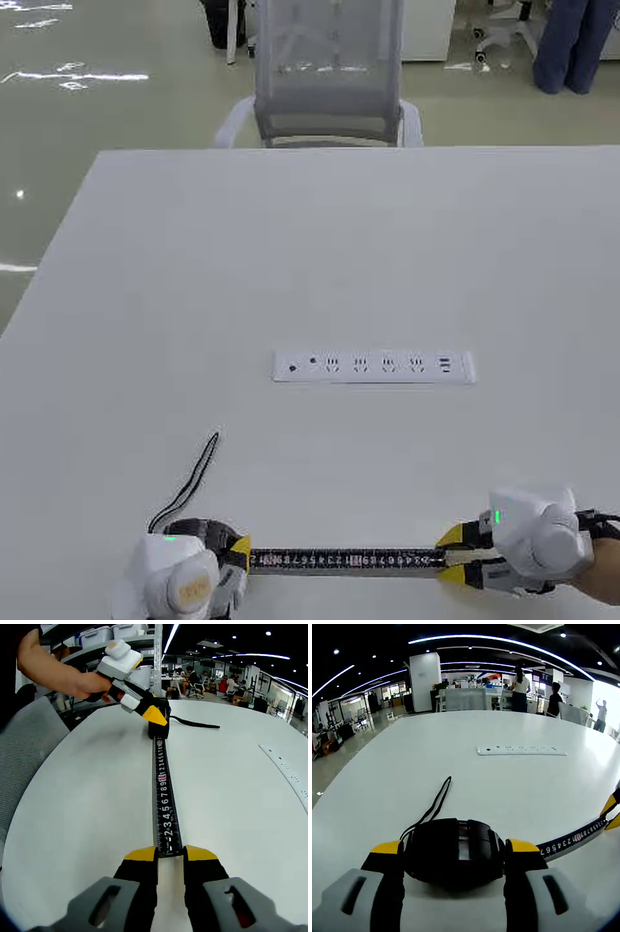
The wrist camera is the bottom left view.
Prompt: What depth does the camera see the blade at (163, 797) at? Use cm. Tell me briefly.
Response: The blade at (163, 797) has a depth from the camera of 16.2 cm.

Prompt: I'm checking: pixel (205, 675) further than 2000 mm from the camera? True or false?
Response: True.

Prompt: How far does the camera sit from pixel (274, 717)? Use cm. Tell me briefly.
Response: The distance between the lens and pixel (274, 717) is 53.5 cm.

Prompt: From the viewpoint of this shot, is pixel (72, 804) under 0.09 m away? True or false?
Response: False.

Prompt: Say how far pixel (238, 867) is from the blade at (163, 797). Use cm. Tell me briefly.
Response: Measured in 3D, the distance from pixel (238, 867) to the blade at (163, 797) is 12.0 cm.

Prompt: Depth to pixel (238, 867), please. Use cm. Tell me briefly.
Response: The distance from the camera to pixel (238, 867) is 9.7 cm.

